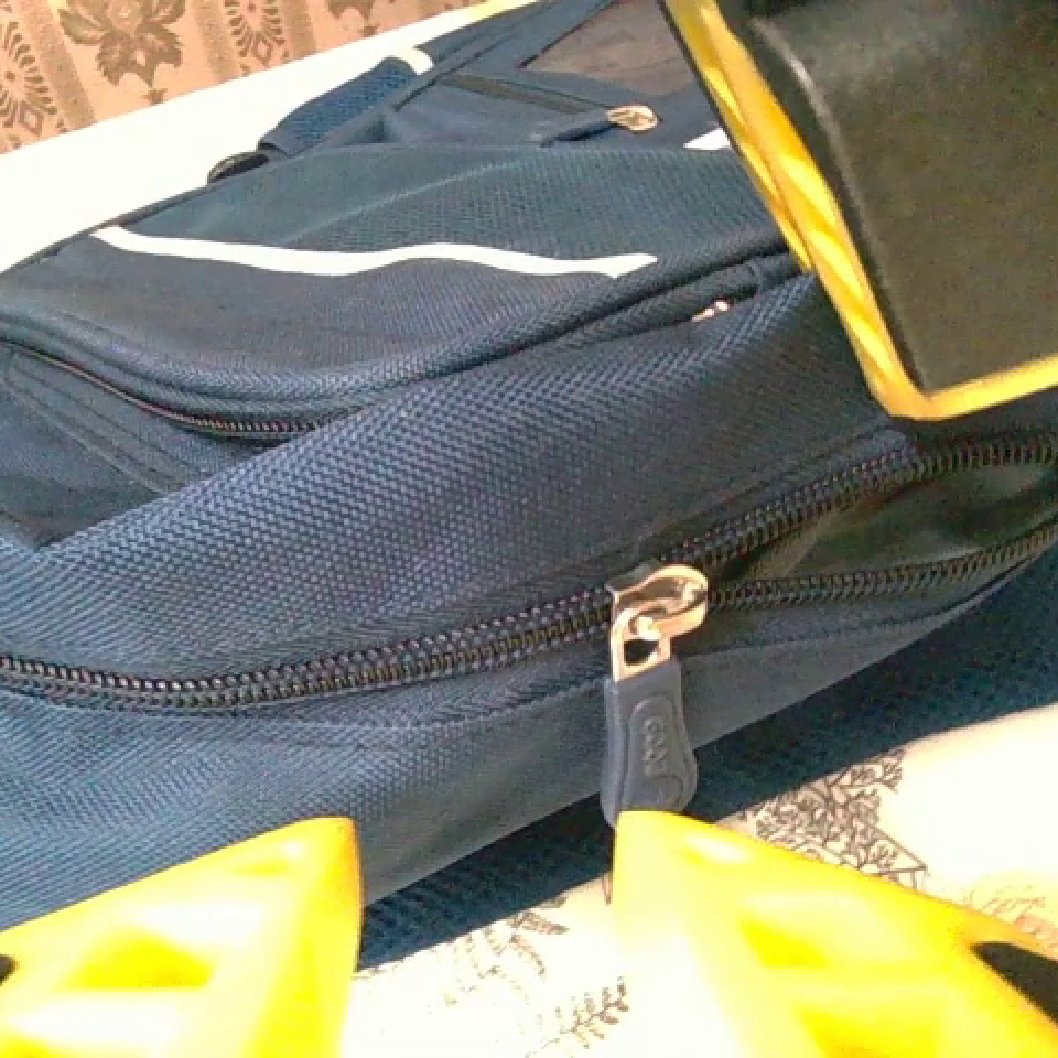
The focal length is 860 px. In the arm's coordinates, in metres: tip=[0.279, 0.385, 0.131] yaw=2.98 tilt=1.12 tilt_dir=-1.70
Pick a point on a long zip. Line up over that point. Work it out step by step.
Long zip: at (208, 688)
Going straight down, the gripper lands at: (518, 1035)
Error right in the image: about -0.040 m
Error up in the image: about 0.028 m
Image right, in the arm's axes = (cos(yaw), sin(yaw)) = (cos(2.98), sin(2.98)) = (-0.987, 0.161)
Image up, in the arm's axes = (-sin(yaw), cos(yaw)) = (-0.161, -0.987)
Move = error right * image right + error up * image up = -0.040 * (-0.987, 0.161) + 0.028 * (-0.161, -0.987) = (0.035, -0.034) m
Target = tip + move = (0.279, 0.385) + (0.035, -0.034) = (0.314, 0.351) m
Distance to move = sqrt(0.035^2 + (-0.034)^2) = 0.049 m
Lined up before moving (within 0.02 m)? 0.049 >= 0.02, so no
